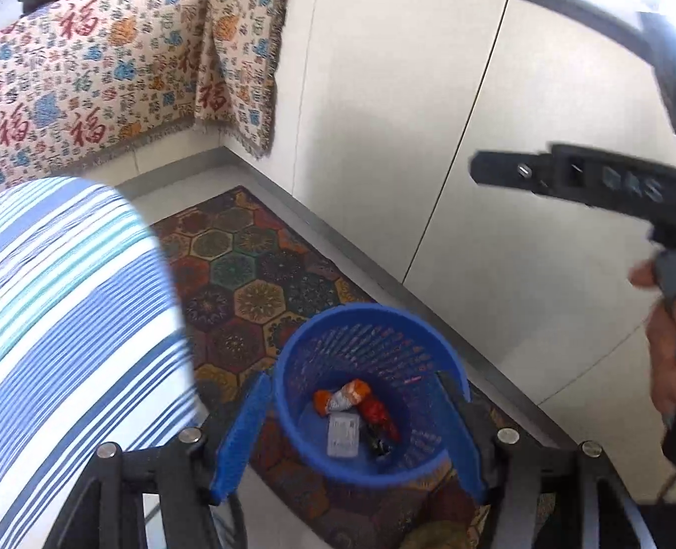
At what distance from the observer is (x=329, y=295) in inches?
30.23

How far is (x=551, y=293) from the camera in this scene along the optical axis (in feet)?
1.358

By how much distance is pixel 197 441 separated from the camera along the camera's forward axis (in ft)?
0.225

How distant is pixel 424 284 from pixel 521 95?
16.74 inches

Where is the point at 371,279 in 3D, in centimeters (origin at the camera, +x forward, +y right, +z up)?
(81.7, 9.0, -1.5)

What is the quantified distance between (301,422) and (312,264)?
436 mm

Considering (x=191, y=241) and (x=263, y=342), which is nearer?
(x=263, y=342)

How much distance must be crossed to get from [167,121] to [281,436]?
38.30 inches

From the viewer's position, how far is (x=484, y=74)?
1.126 feet

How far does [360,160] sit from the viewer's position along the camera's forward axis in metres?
0.611

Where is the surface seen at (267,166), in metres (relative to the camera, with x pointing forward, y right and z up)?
(0.883, -0.215, 0.331)

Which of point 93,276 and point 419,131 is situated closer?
point 93,276

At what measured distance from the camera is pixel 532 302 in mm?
449

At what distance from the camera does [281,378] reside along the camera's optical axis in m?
0.342

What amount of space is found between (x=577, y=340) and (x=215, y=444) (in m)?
0.555

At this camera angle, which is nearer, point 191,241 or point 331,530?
point 331,530

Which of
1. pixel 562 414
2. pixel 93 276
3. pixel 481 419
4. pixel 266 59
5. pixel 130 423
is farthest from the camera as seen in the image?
pixel 266 59

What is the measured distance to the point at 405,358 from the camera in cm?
47.8

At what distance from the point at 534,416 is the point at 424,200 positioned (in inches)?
20.89

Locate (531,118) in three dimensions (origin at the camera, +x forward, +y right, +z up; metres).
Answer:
(0.325, 0.267, 0.224)

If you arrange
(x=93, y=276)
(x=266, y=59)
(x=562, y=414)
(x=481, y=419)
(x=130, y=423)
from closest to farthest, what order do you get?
(x=481, y=419), (x=130, y=423), (x=93, y=276), (x=562, y=414), (x=266, y=59)

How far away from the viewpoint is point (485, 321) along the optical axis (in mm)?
546

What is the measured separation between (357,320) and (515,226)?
11.46 inches
